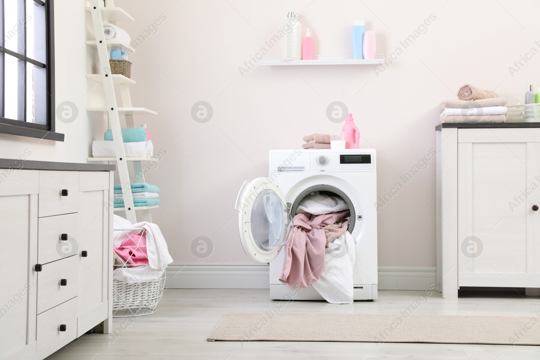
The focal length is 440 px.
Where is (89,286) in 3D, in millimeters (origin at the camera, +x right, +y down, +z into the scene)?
(-749, 444, 1820)

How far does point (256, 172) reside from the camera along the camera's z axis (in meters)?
3.01

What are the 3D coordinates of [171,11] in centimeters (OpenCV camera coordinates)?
(-68, -117, 304)

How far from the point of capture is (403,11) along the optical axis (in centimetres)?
295

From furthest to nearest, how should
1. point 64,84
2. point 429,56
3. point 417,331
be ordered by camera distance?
point 429,56 > point 64,84 > point 417,331

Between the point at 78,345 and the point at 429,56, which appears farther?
the point at 429,56

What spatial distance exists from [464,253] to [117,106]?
2410 millimetres

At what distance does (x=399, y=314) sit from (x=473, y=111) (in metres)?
1.29

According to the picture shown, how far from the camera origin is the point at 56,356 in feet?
5.75

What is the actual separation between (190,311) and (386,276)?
4.36 feet

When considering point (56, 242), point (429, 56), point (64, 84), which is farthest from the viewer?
point (429, 56)

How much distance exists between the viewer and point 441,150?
263cm

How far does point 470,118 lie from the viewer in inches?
104

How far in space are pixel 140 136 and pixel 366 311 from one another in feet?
5.45

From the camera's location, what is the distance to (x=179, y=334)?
2.00 metres

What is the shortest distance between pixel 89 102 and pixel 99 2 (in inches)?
25.3

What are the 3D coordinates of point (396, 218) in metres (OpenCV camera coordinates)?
(0.86, 0.26, 2.96)

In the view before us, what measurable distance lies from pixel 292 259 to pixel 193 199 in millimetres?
915

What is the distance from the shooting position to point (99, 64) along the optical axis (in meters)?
2.79

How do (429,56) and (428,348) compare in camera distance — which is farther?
(429,56)

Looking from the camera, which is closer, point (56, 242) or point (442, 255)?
point (56, 242)

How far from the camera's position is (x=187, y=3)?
3.03 meters

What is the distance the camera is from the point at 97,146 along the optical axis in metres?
2.67
